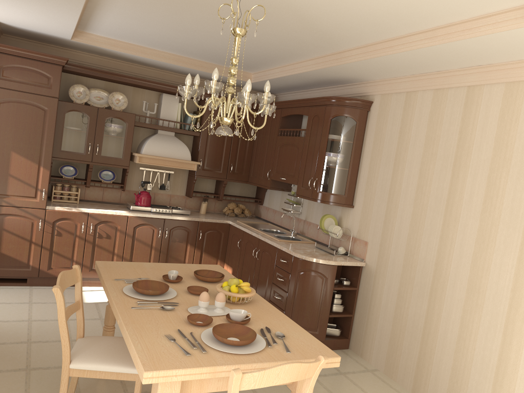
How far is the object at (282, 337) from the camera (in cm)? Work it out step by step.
Endpoints: (277, 331), (290, 352)
Real size: about 11.7 cm
Apparent size = sqrt((290 - 277)^2 + (352 - 331)^2) = 25 px
Focal length: about 450 px
Distance from the camera = focal length * real size / apparent size = 450 * 11.7 / 25 = 210.6 cm
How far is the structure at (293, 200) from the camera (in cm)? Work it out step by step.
Endpoints: (295, 184), (290, 215)
Real size: about 36.5 cm
Apparent size = sqrt((295 - 290)^2 + (215 - 184)^2) = 31 px
Distance from the camera = focal length * real size / apparent size = 450 * 36.5 / 31 = 529.8 cm
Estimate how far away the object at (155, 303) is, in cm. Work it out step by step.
Endpoints: (137, 302), (178, 303)
Real size: about 22.1 cm
Apparent size = sqrt((178 - 137)^2 + (303 - 302)^2) = 41 px
Distance from the camera = focal length * real size / apparent size = 450 * 22.1 / 41 = 242.6 cm
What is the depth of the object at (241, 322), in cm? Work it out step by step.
Endpoints: (226, 318), (250, 318)
Real size: about 12.5 cm
Apparent size = 250 - 226 = 24 px
Distance from the camera = focal length * real size / apparent size = 450 * 12.5 / 24 = 234.4 cm
